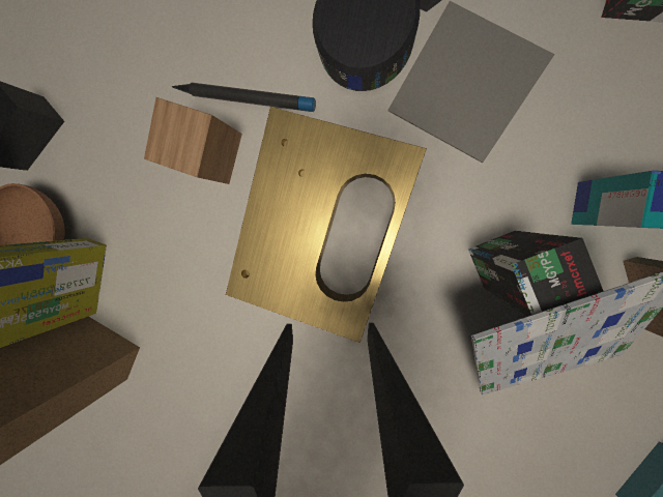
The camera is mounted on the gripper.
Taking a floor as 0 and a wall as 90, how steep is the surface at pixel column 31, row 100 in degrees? 90
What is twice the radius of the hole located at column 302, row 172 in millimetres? 7
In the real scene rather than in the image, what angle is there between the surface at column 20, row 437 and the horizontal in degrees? 90
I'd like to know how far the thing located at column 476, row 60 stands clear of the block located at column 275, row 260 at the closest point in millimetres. 19
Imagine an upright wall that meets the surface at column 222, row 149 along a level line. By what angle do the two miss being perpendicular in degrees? 90
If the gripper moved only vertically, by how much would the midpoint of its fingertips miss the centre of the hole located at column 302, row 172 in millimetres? 112
